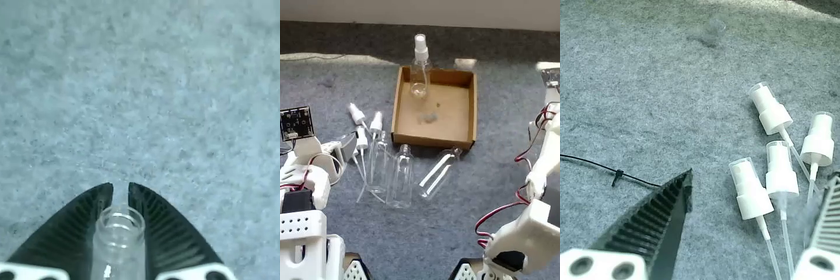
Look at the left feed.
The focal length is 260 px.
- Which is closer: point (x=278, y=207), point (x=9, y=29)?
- Point (x=9, y=29).
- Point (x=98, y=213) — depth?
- About 0.105m.
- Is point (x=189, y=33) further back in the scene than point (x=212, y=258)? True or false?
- True.
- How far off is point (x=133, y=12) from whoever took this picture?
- About 0.149m.
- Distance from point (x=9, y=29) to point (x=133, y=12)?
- About 0.068m.
